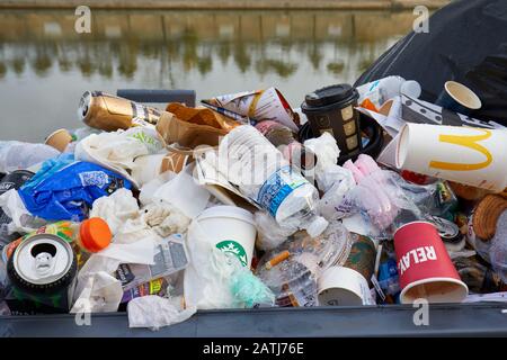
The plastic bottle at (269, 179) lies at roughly 3.7 ft from the camera.
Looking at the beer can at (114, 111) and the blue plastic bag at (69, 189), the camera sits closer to the blue plastic bag.
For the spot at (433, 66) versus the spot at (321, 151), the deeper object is the spot at (433, 66).
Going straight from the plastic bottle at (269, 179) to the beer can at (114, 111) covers 1.4 ft.
